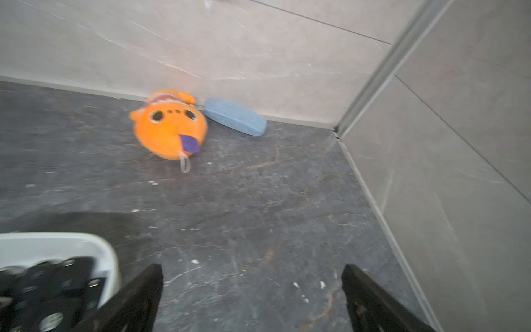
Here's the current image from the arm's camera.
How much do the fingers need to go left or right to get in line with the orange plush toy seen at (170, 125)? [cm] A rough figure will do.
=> 14 left
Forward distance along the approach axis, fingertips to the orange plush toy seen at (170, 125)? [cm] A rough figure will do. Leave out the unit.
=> 23
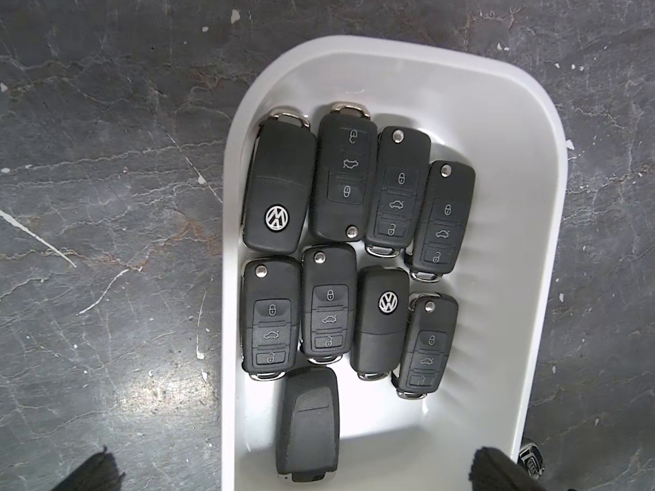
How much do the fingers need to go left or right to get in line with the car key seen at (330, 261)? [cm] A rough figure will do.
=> 2 right
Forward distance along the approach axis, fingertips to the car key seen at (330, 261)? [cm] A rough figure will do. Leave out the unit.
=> 12
